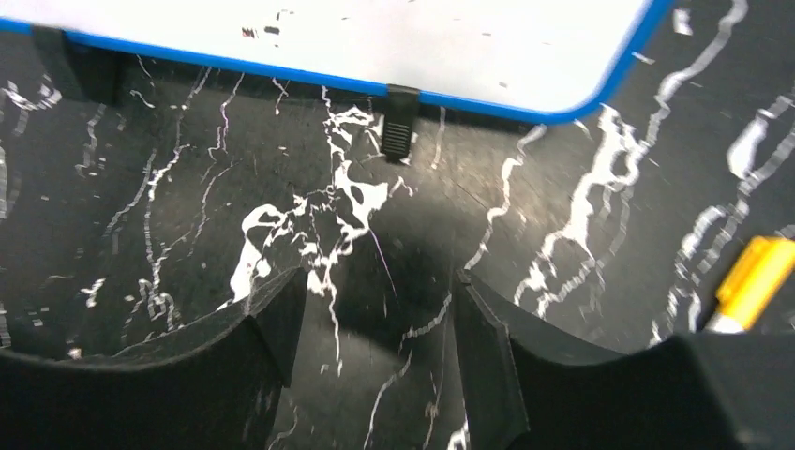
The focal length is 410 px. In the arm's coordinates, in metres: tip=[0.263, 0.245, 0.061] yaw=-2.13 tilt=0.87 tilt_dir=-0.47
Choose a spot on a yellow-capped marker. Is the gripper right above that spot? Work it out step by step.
Yellow-capped marker: at (755, 277)
Where the gripper would land: (390, 265)
Gap right in the picture ≈ 0.160 m
Gap up in the picture ≈ -0.005 m
Picture right, in the arm's axes = (cos(yaw), sin(yaw)) = (cos(-2.13), sin(-2.13)) = (-0.531, -0.848)
Picture up, in the arm's axes = (-sin(yaw), cos(yaw)) = (0.848, -0.531)
Move = gap right × picture right + gap up × picture up = 0.160 × (-0.531, -0.848) + (-0.005) × (0.848, -0.531) = (-0.089, -0.133) m
Target = tip + move = (0.263, 0.245) + (-0.089, -0.133) = (0.174, 0.112) m
Distance to move = √((-0.089)² + (-0.133)²) = 0.160 m
Lined up (within 0.02 m)? 0.160 ≥ 0.02, so no
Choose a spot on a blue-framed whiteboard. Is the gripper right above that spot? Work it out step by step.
Blue-framed whiteboard: at (375, 28)
Where the gripper would land: (390, 265)
Gap right in the picture ≈ 0.000 m
Gap up in the picture ≈ 0.090 m
Picture right, in the arm's axes = (cos(yaw), sin(yaw)) = (cos(-2.13), sin(-2.13)) = (-0.531, -0.848)
Picture up, in the arm's axes = (-sin(yaw), cos(yaw)) = (0.848, -0.531)
Move = gap right × picture right + gap up × picture up = 0.000 × (-0.531, -0.848) + 0.090 × (0.848, -0.531) = (0.076, -0.048) m
Target = tip + move = (0.263, 0.245) + (0.076, -0.048) = (0.339, 0.197) m
Distance to move = √(0.076² + (-0.048)²) = 0.090 m
Lined up (within 0.02 m)? 0.090 ≥ 0.02, so no
